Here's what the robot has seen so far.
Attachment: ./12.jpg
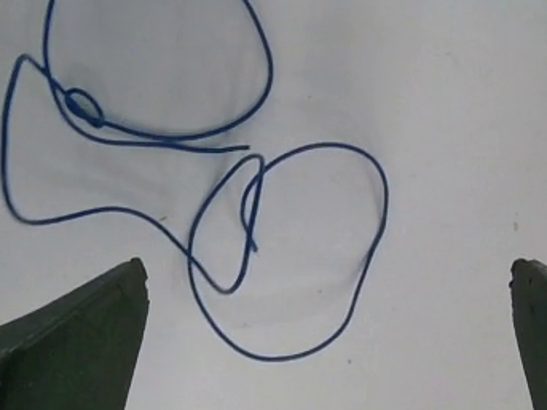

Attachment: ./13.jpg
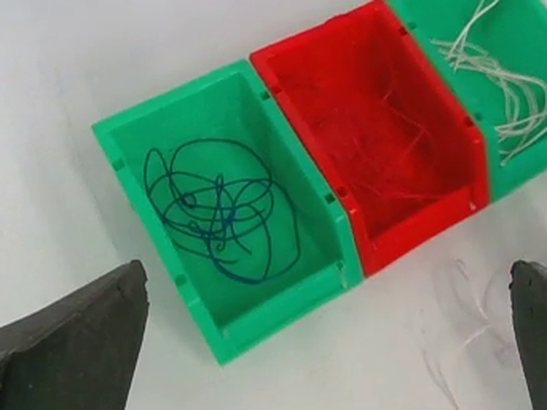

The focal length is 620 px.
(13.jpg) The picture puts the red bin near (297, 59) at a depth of 47.5 centimetres.
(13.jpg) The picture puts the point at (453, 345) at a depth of 47.3 centimetres.
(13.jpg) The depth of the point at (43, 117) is 51.5 centimetres.
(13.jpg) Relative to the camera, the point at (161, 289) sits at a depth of 47.6 centimetres.
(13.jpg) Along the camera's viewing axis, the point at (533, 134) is 51.9 centimetres out.
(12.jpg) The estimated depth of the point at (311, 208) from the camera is 25.1 centimetres.
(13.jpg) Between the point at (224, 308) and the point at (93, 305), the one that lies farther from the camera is the point at (224, 308).
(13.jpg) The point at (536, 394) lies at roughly 12.6 centimetres from the camera.
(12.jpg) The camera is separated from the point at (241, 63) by 23.3 centimetres.
